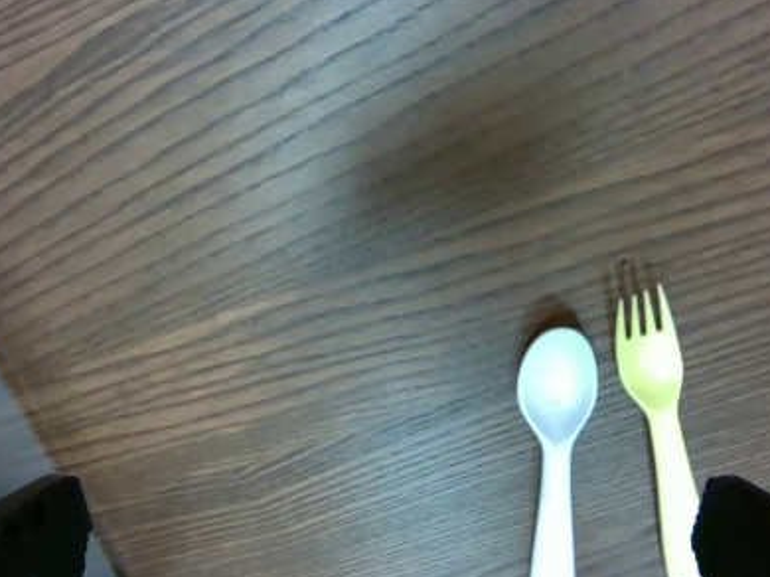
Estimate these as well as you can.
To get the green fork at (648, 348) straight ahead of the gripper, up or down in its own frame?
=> Down
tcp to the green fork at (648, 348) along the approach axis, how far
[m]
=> Approximately 0.151m
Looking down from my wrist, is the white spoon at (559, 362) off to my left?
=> Nope
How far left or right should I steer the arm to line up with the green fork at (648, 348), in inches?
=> 4.2in to the right
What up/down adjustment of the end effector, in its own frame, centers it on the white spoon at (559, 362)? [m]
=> 0.067m down
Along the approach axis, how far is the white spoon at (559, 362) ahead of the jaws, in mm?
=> Approximately 149mm
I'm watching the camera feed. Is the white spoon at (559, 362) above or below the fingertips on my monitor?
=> Above
